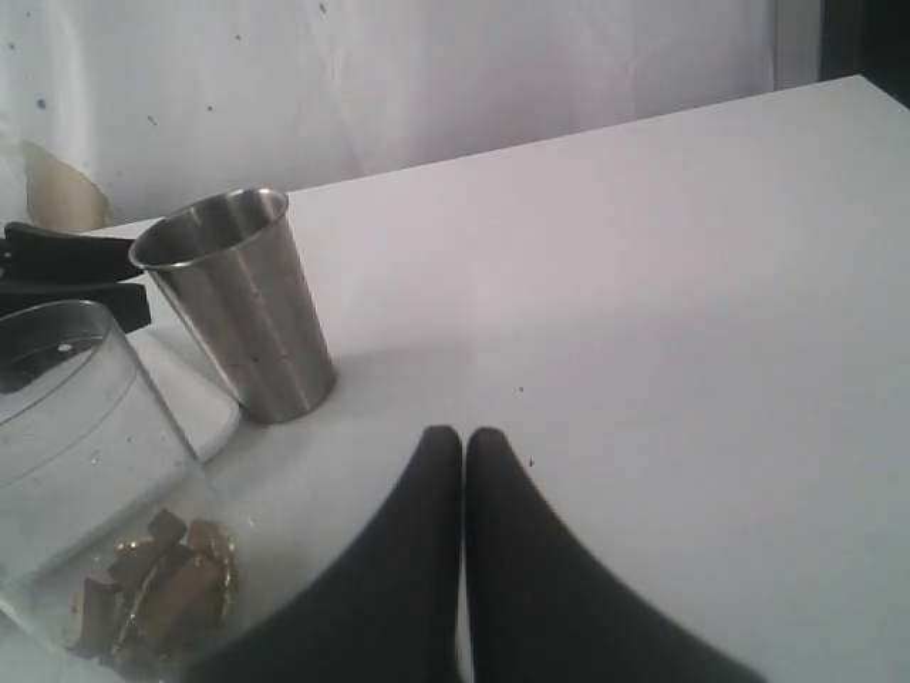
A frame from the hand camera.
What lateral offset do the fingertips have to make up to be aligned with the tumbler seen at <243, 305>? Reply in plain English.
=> The side-to-side move that centers the gripper on the tumbler seen at <243, 305> is 4.7 in left.
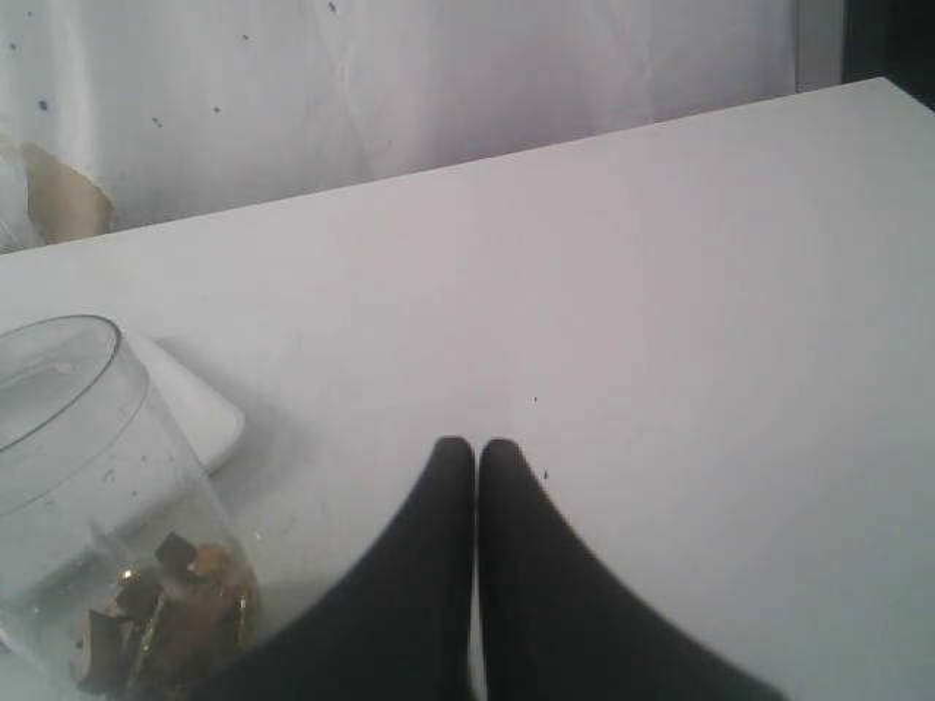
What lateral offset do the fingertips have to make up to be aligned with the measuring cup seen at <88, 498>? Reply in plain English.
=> The side-to-side move that centers the gripper on the measuring cup seen at <88, 498> is 5.1 in left.
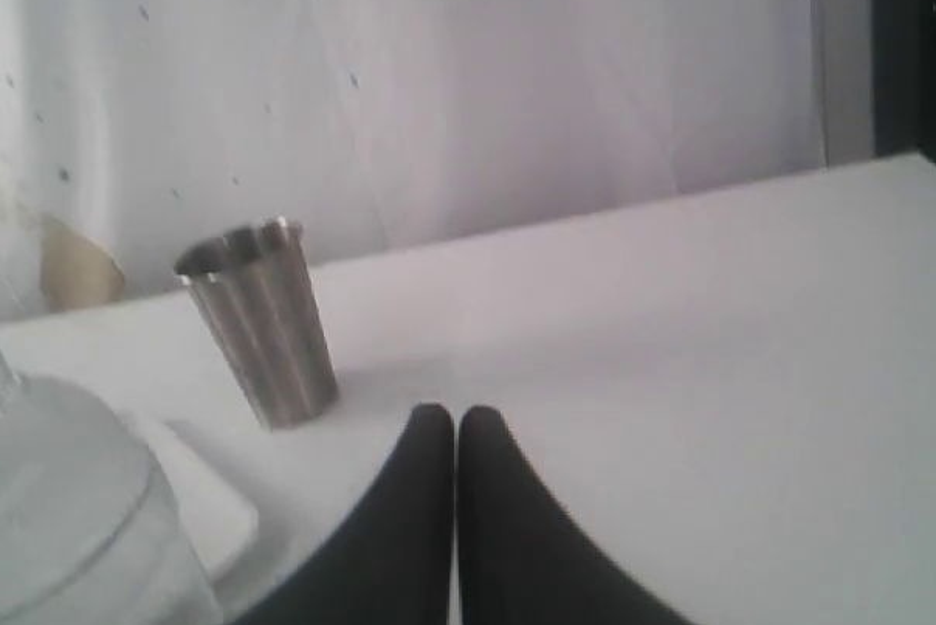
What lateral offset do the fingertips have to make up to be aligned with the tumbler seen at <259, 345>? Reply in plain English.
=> The side-to-side move that centers the gripper on the tumbler seen at <259, 345> is 4.9 in left.
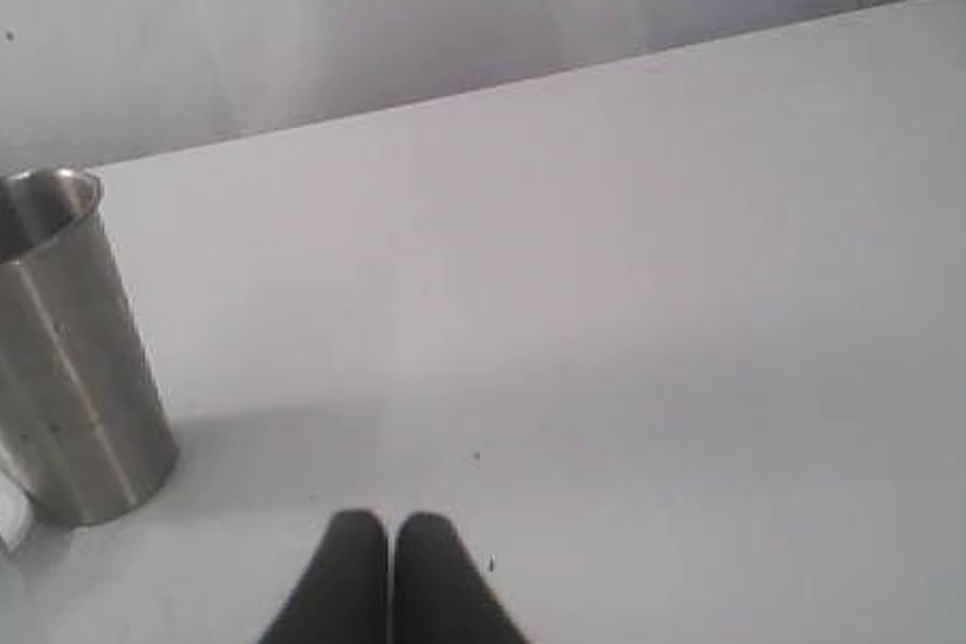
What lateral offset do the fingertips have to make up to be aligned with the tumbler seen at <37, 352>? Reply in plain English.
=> The side-to-side move that centers the gripper on the tumbler seen at <37, 352> is 5.1 in left.
